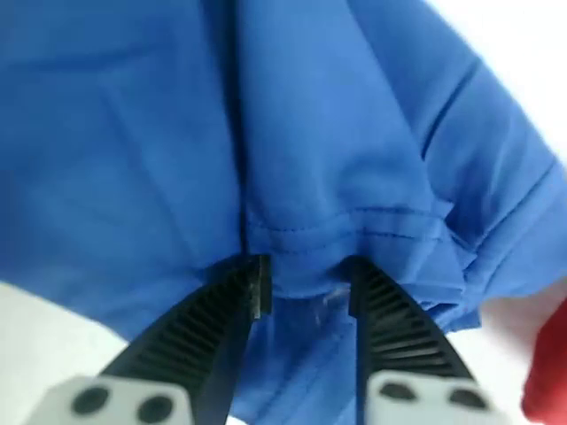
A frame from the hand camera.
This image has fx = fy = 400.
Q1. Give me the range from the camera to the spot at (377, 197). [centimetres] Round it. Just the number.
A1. 12

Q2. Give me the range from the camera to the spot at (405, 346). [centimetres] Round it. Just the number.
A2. 9

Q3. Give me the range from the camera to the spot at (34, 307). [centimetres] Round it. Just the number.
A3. 14

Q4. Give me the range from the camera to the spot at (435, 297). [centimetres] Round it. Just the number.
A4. 13

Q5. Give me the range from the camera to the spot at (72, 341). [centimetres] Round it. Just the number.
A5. 14

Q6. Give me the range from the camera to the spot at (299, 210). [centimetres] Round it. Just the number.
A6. 12

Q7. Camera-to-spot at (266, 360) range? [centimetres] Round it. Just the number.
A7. 14

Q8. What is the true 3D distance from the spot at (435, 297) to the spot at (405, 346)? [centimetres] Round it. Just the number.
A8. 4

